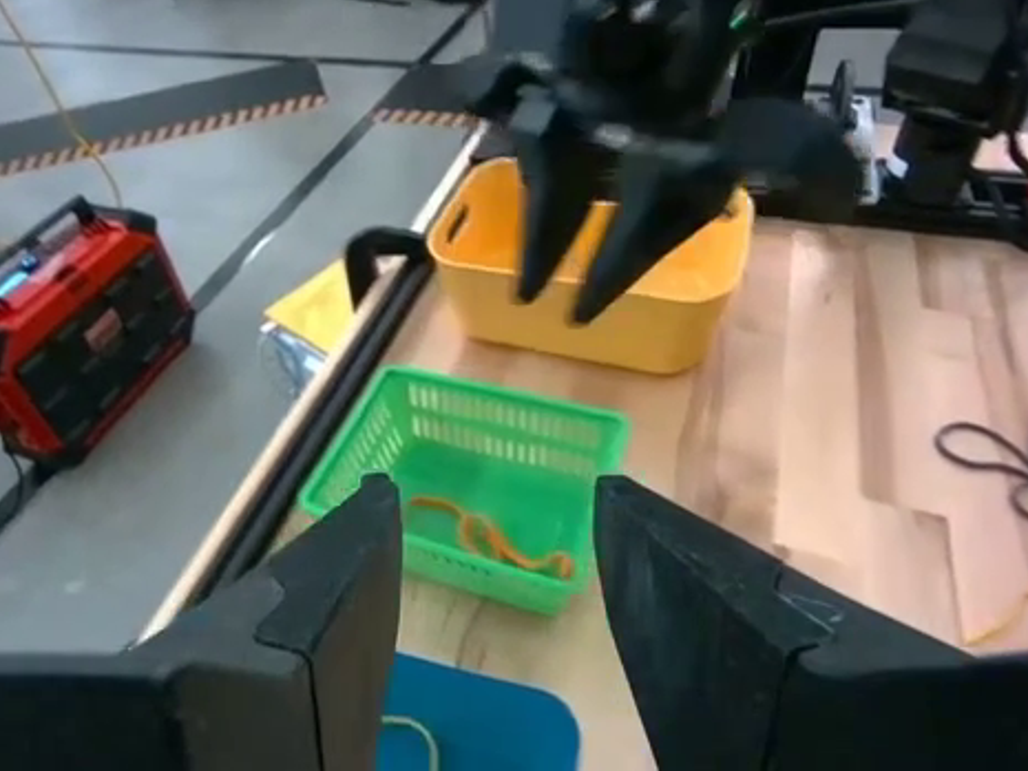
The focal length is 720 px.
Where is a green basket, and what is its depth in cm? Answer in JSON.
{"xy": [496, 449], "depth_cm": 44.0}
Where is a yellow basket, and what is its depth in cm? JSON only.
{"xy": [653, 332], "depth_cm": 44.9}
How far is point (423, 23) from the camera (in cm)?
328.5
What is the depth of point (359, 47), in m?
3.176
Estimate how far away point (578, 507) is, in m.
0.417
